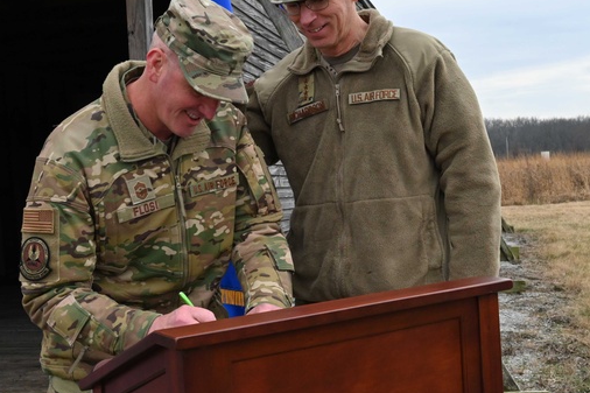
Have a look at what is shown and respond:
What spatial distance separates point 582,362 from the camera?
7.17 meters

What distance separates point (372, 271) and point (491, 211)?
0.40m

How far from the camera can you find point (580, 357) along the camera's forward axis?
733 centimetres

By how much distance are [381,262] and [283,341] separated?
102cm

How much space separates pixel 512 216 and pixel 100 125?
72.6 ft

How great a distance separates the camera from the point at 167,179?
2361 mm

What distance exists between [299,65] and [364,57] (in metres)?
0.23

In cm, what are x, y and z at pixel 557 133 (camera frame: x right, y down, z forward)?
(2141, -512, 6975)

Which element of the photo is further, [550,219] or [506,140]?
[506,140]

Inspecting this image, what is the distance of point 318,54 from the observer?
8.89ft

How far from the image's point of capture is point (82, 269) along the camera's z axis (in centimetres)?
225

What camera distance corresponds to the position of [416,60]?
8.61 ft

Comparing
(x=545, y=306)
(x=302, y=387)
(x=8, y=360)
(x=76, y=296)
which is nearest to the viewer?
(x=302, y=387)

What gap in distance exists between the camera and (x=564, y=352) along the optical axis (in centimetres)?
755

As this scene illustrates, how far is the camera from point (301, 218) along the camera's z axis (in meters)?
2.78

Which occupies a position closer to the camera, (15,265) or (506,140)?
(15,265)

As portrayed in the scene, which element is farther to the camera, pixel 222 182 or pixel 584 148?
pixel 584 148

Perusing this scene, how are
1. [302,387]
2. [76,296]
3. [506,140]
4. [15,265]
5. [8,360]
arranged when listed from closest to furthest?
[302,387]
[76,296]
[8,360]
[15,265]
[506,140]

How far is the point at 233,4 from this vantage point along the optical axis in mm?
6345

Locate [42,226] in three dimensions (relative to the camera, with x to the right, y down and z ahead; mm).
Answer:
(-626, 75, 2198)

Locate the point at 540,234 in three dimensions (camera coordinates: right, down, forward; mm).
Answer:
(5090, 798, 17817)

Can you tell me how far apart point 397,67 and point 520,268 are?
37.5ft

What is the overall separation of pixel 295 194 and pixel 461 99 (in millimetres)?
637
